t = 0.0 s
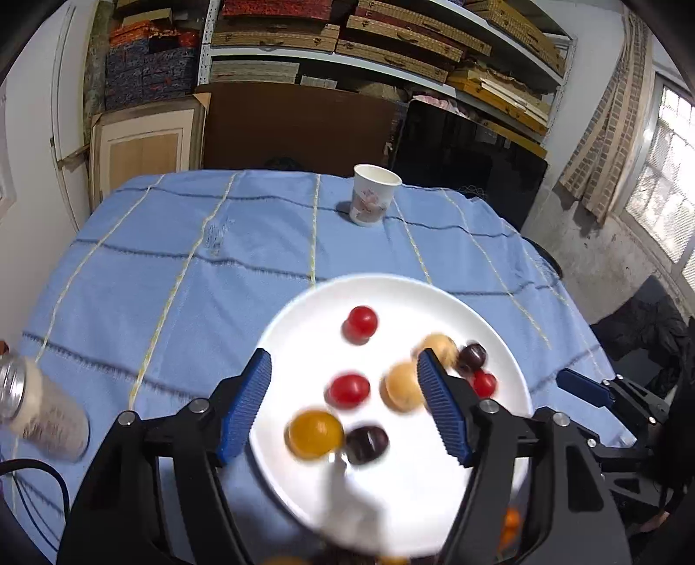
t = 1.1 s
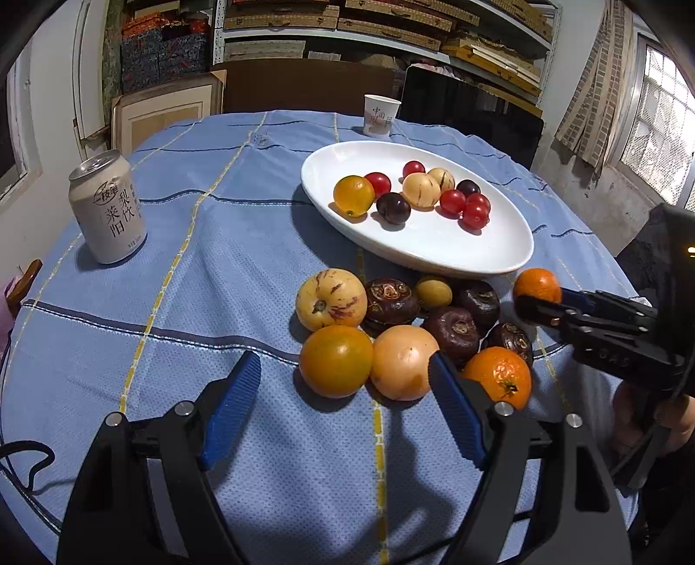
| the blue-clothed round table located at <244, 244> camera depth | 21 cm |
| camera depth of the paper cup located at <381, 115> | 43 cm |
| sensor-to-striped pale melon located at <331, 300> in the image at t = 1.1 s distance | 14 cm |
